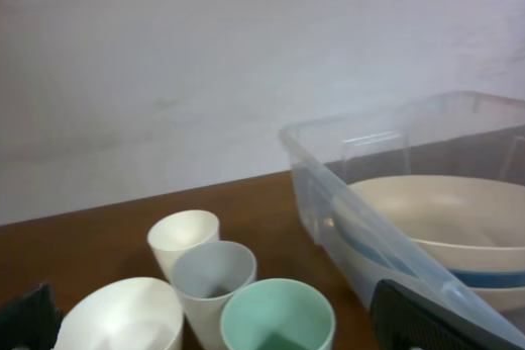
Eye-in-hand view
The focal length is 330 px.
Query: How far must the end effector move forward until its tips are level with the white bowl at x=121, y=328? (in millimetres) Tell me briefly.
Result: The axial distance from the jaws to the white bowl at x=121, y=328 is 174 mm.
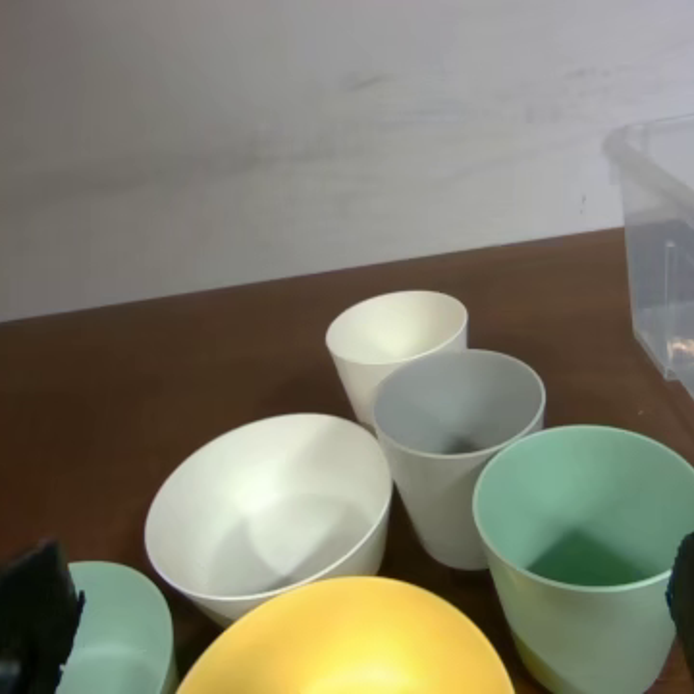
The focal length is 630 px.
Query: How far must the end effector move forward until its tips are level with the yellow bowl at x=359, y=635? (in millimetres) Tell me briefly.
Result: The axial distance from the jaws to the yellow bowl at x=359, y=635 is 99 mm.
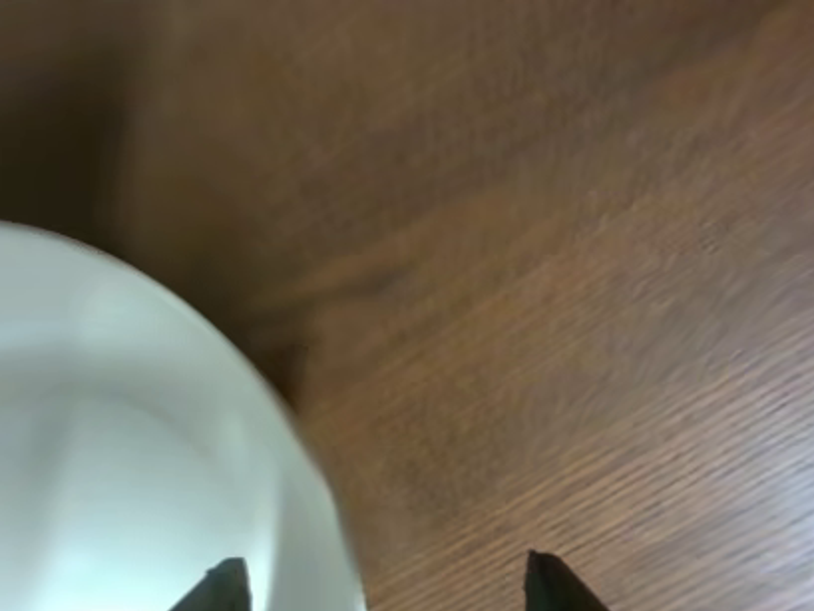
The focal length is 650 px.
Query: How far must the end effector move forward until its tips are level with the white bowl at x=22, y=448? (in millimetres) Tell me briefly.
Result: The axial distance from the jaws to the white bowl at x=22, y=448 is 91 mm.
